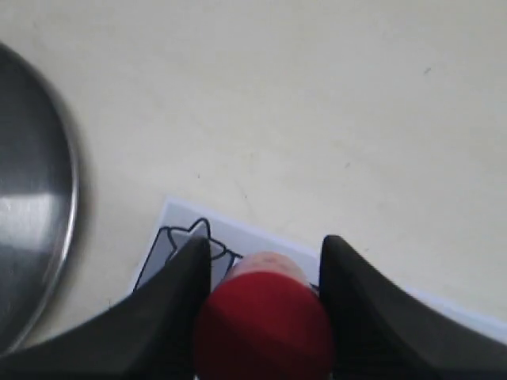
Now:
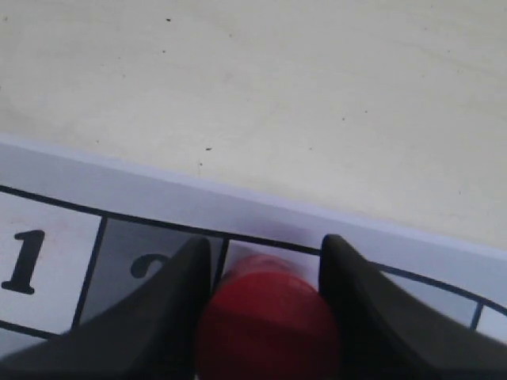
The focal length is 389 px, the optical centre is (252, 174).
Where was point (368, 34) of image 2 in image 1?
[471, 189]
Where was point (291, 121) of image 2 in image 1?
[421, 238]
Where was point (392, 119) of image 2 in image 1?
[485, 244]
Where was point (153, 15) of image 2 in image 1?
[338, 164]
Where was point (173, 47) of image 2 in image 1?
[349, 185]
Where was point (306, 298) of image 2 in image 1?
moved
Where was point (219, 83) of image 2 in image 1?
[376, 209]
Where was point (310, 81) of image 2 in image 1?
[433, 214]
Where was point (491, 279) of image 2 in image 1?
out of view
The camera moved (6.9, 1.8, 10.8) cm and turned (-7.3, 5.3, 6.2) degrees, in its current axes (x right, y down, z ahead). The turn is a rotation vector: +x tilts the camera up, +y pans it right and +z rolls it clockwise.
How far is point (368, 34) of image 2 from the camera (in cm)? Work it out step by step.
In image 1: (471, 189)
Lens distortion: small
With the camera's turn undone = (471, 189) rotated by (7.3, -5.3, -6.2) degrees = (425, 119)
Disparity in y = 119 − 34 = 85 px
Pixels from centre = 119 − 174 = -55 px
Depth = (focal length × move down − pixels from centre × move ahead) ÷ disparity = (389 × 1.8 − (-55) × 10.8) ÷ 85 = (700.2 − (-594)) ÷ 85 = 1294.2 ÷ 85 = 15.2 cm
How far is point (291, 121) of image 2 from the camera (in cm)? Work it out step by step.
In image 1: (421, 238)
Lens distortion: small
With the camera's turn undone = (421, 238) rotated by (7.3, -5.3, -6.2) degrees = (381, 171)
Disparity in x = 381 − 291 = 90 px
Pixels from centre = 381 − 252 = 129 px
Depth = (focal length × move right − pixels from centre × move ahead) ÷ disparity = (389 × 6.9 − 129 × 10.8) ÷ 90 = (2684.1 − 1393.2) ÷ 90 = 1290.9 ÷ 90 = 14.3 cm
